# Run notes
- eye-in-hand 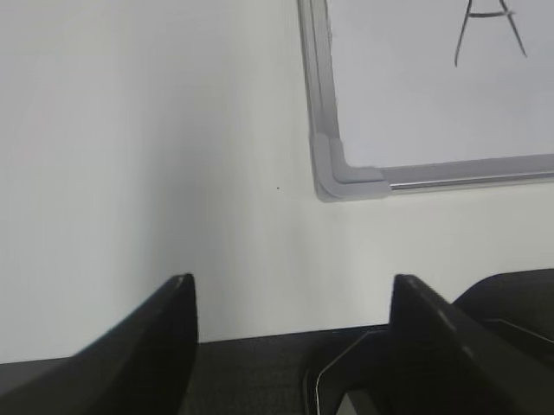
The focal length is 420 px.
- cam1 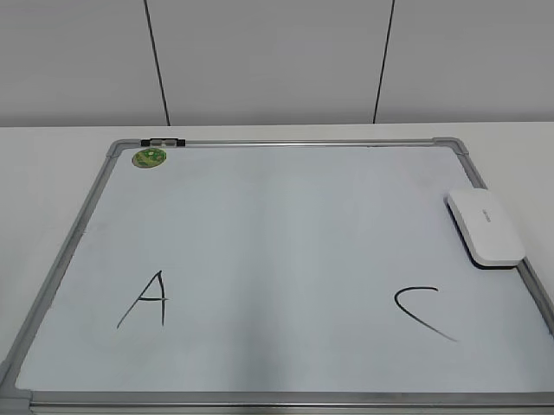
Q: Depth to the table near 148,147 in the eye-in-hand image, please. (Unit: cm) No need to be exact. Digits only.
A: 30
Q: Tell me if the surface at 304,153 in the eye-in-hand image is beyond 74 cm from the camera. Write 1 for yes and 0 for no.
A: 0
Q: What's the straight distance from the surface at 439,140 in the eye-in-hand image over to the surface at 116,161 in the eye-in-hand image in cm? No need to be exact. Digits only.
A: 22
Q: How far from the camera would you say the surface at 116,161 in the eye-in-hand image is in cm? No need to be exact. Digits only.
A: 30
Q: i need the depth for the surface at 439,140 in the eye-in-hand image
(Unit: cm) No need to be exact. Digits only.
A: 29
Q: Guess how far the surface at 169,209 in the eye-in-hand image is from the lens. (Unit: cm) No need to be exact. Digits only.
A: 29
